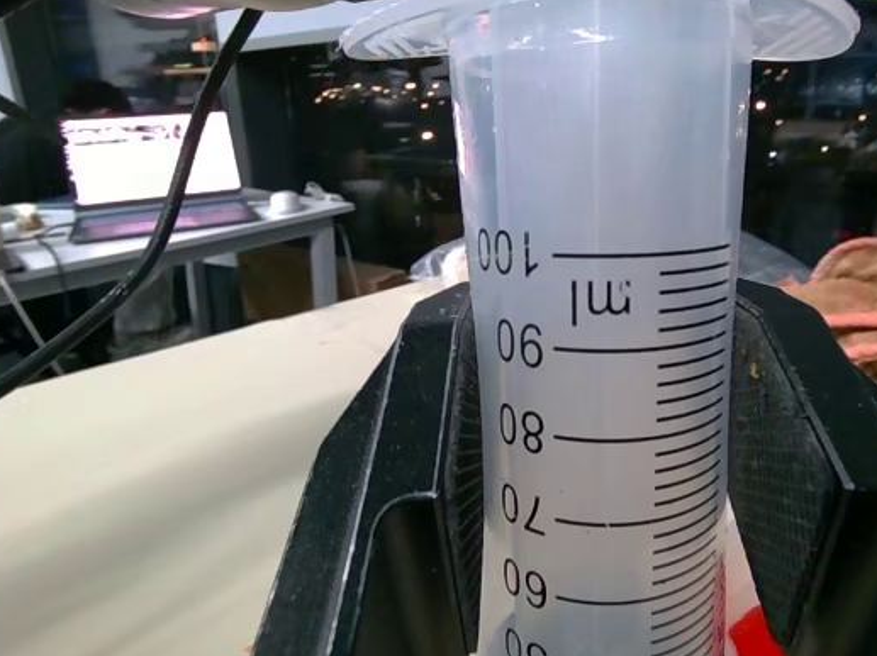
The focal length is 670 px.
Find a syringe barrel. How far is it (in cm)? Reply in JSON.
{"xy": [599, 82], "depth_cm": 6.8}
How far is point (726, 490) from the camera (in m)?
0.083
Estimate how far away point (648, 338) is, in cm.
7.1
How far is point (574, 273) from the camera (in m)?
0.071
